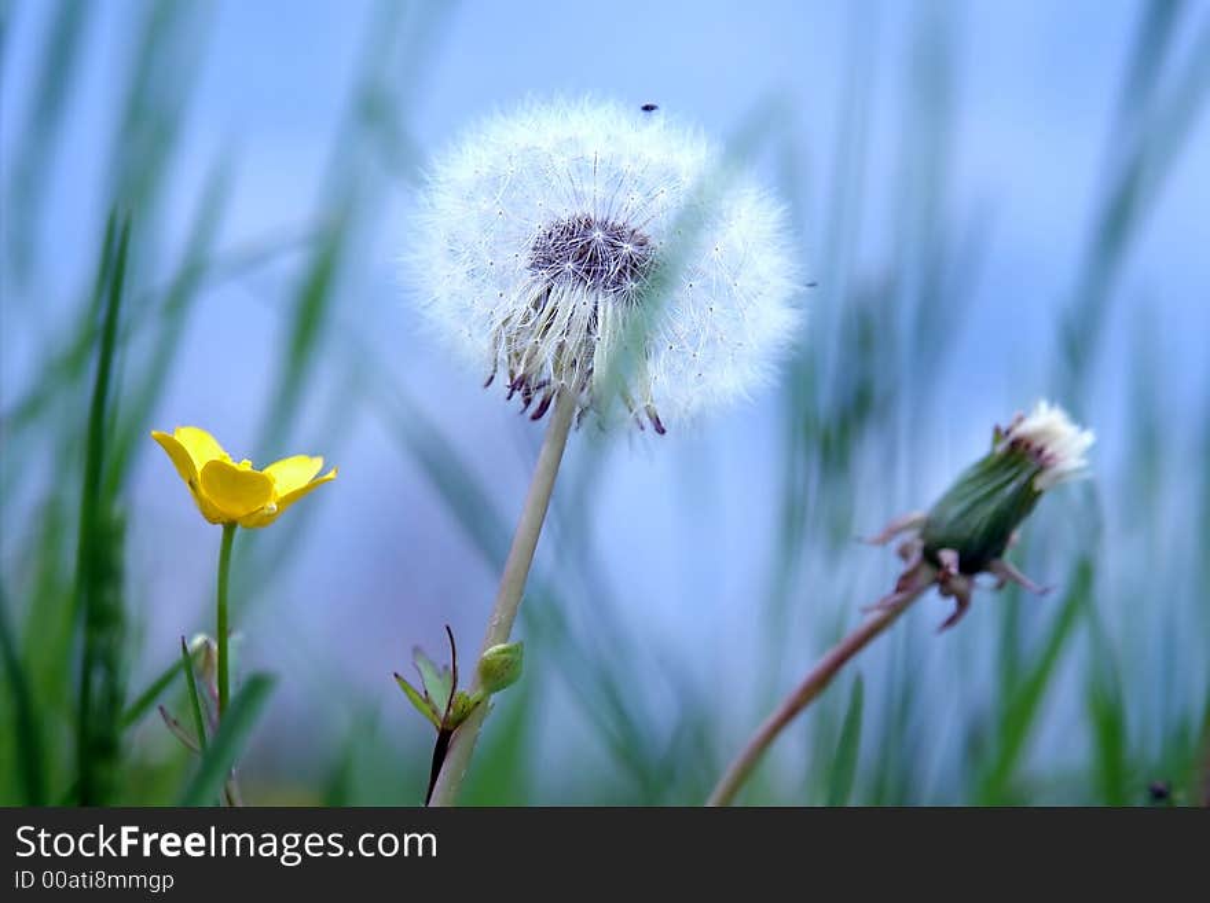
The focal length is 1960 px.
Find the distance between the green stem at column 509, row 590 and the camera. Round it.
9 inches.
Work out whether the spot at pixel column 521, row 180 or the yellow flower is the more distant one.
The spot at pixel column 521, row 180.
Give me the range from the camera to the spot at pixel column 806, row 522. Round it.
11 inches.
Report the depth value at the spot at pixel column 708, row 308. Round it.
11 inches.
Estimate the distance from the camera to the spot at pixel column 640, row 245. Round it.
11 inches.
